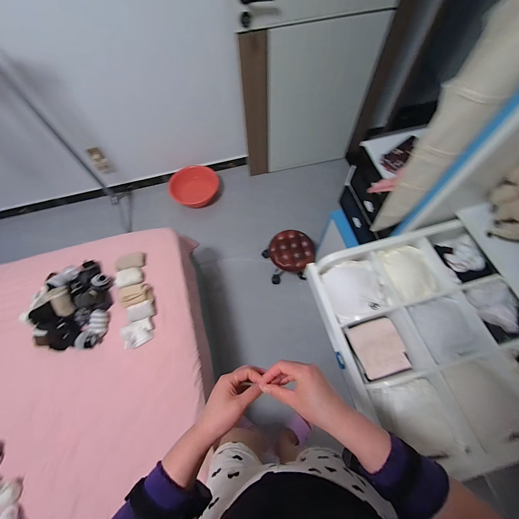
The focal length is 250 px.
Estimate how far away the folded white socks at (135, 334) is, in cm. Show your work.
Edges: (122, 338), (154, 327)
True span ≈ 12.5 cm
Span in the image = √((154 - 122)² + (338 - 327)²) = 34 px
Depth = focal length × true span / span in the image = 250 × 12.5 / 34 = 91.9 cm
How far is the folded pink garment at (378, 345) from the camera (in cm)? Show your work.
Edges: (367, 321), (387, 376)
True span ≈ 13.4 cm
Span in the image = √((387 - 367)² + (376 - 321)²) = 59 px
Depth = focal length × true span / span in the image = 250 × 13.4 / 59 = 56.8 cm
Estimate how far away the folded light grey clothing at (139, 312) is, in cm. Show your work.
Edges: (126, 316), (155, 307)
True span ≈ 11.4 cm
Span in the image = √((155 - 126)² + (316 - 307)²) = 30 px
Depth = focal length × true span / span in the image = 250 × 11.4 / 30 = 95.0 cm
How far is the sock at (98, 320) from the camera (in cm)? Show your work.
Edges: (102, 309), (96, 334)
True span ≈ 9.4 cm
Span in the image = √((102 - 96)² + (334 - 309)²) = 26 px
Depth = focal length × true span / span in the image = 250 × 9.4 / 26 = 90.4 cm
